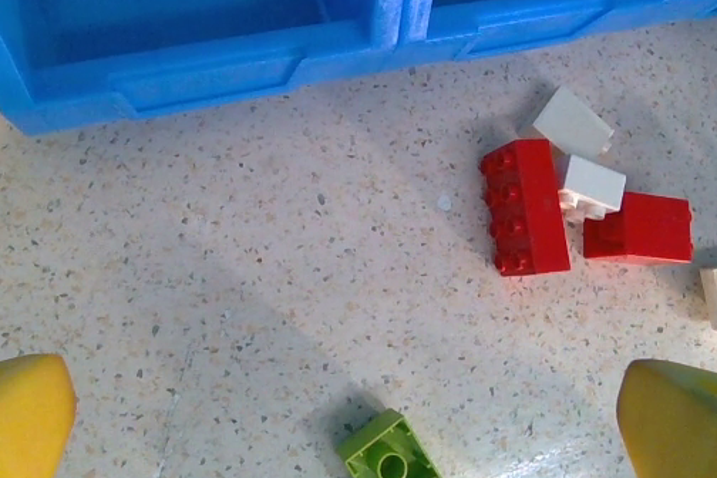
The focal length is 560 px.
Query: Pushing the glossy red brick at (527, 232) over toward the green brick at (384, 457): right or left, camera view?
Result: Left
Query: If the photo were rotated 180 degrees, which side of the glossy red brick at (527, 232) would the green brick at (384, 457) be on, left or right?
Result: Right
